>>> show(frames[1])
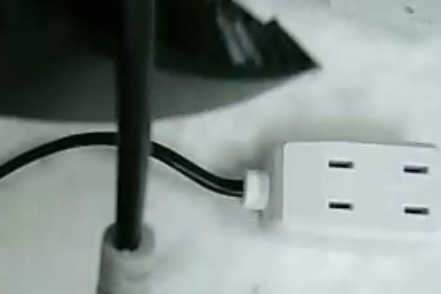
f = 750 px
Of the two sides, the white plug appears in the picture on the right.
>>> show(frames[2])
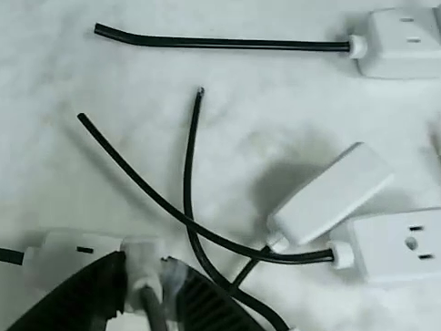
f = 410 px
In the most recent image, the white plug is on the right.
